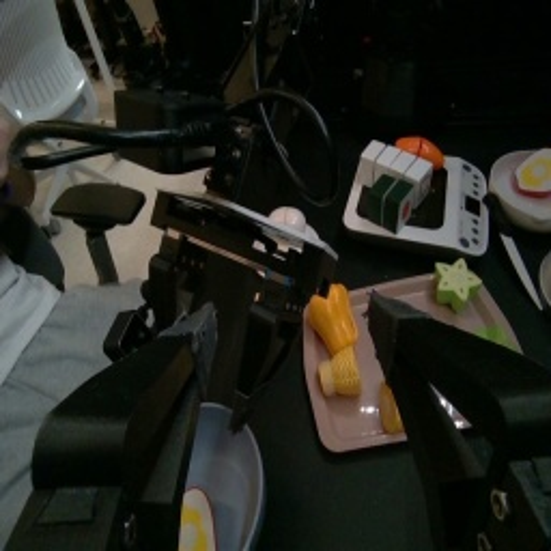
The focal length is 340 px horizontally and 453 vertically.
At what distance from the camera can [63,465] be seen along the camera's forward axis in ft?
0.192

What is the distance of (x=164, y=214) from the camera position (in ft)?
0.744

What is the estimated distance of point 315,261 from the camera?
21.1cm
